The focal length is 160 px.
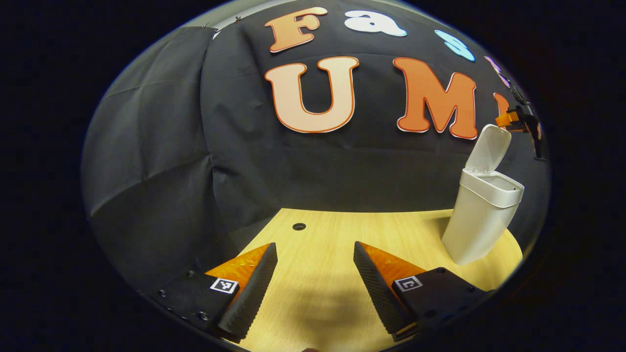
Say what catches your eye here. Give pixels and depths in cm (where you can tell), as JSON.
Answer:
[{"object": "white bin", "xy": [481, 215]}, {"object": "light wooden table", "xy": [332, 293], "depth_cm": 27.3}]

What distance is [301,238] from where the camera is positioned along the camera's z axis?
19.04 inches

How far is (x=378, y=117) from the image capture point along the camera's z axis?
0.40 metres

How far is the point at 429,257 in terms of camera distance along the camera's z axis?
307 millimetres

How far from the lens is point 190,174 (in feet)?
1.26

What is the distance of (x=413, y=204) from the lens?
506 mm

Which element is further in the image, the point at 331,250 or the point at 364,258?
the point at 331,250

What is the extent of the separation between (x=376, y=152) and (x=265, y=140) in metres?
0.39

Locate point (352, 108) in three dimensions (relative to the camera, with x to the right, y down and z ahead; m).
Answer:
(0.117, -0.239, 0.408)

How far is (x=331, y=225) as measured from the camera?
54.1cm

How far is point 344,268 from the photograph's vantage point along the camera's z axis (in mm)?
349

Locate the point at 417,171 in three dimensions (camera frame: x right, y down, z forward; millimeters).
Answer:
(353, -30, 444)

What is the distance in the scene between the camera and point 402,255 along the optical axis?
0.35 meters

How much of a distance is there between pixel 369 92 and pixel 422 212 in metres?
0.55

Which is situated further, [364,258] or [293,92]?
[293,92]

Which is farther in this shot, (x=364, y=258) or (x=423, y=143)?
(x=423, y=143)

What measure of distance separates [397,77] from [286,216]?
0.70m

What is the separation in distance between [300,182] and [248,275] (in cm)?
50.5
